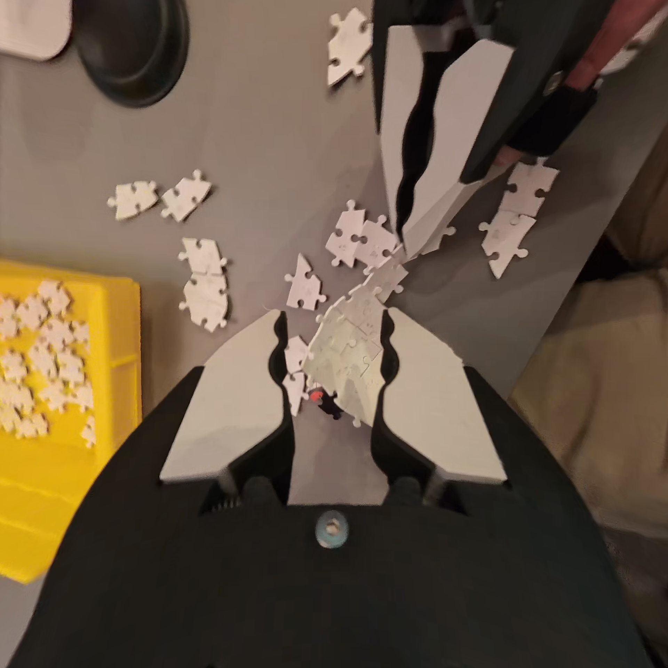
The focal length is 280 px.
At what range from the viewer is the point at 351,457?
9.68 inches

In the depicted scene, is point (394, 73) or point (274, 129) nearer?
point (394, 73)

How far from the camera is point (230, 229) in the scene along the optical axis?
221 millimetres

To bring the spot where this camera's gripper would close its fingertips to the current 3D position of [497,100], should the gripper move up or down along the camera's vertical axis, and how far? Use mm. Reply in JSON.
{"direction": "up", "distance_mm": 69}

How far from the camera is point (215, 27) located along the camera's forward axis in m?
0.19

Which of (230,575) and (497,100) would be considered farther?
(497,100)

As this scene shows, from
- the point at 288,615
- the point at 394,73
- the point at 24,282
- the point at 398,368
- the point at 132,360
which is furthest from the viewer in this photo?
the point at 24,282

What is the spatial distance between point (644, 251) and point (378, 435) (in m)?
0.35

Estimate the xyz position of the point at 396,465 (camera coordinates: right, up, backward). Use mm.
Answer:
(16, -33, -70)

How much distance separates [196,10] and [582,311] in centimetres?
38.0

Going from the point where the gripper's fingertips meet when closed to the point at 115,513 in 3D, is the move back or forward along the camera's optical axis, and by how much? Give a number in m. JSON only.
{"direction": "back", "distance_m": 0.088}

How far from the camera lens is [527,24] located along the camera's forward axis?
81 mm

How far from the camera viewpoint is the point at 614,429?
22.3cm

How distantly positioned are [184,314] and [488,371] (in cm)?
25.3

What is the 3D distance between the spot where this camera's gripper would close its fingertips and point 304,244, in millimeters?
94

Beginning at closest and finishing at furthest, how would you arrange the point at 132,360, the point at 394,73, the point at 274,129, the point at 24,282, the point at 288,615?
the point at 288,615 → the point at 394,73 → the point at 274,129 → the point at 132,360 → the point at 24,282

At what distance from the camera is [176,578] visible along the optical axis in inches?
1.70

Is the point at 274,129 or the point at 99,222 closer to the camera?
the point at 274,129

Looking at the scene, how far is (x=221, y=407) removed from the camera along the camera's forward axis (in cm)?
7.7

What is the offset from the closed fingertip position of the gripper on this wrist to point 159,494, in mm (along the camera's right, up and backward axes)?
(-36, -43, 85)

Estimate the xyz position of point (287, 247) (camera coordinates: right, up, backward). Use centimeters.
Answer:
(-3.6, 6.7, -21.6)

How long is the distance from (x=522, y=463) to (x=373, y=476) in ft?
0.68

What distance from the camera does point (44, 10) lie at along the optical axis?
0.676ft

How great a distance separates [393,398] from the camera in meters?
0.08

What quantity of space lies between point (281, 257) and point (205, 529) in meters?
0.20

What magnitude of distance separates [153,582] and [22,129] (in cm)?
36.5

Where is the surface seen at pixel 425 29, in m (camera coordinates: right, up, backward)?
(0.036, 0.121, -0.112)
